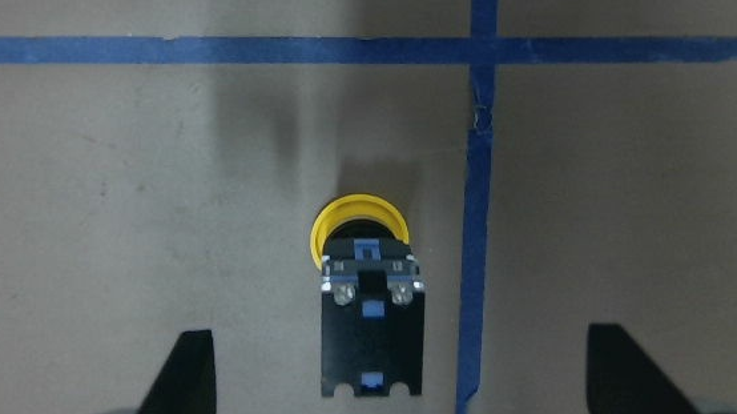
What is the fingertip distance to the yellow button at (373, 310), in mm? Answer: 11 mm
